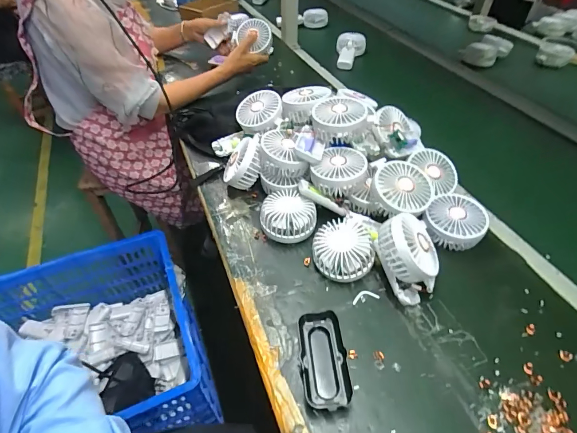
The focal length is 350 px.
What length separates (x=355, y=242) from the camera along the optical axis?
1.586 ft

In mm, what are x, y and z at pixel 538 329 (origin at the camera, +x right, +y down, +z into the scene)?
(312, 142, 436)

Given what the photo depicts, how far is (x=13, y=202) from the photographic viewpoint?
175.9cm

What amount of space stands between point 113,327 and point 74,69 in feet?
2.23

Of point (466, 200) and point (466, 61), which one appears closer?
point (466, 200)

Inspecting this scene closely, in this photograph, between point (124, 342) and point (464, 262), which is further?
point (124, 342)

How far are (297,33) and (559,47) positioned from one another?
31.32 inches

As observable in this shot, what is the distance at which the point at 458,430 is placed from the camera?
369 mm

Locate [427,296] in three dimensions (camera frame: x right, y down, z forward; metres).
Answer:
(0.187, 0.107, 0.470)

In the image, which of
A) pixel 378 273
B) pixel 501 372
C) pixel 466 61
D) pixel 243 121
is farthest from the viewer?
pixel 466 61

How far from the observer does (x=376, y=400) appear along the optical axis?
1.285ft

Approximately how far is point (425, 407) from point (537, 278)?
0.817 feet

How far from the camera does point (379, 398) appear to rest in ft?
1.29

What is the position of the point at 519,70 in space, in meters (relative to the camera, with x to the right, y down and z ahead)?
(0.669, -0.421, 1.008)

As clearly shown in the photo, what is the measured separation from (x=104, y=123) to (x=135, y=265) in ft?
1.37

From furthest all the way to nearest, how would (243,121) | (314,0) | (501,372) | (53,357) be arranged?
(314,0)
(243,121)
(501,372)
(53,357)

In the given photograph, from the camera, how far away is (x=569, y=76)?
3.119ft

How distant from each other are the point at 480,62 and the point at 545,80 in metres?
0.18

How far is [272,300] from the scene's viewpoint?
48.2 cm

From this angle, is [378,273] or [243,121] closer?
[378,273]

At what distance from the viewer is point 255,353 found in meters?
0.43

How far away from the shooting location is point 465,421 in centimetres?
37.4

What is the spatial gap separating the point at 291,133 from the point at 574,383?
48.9 cm
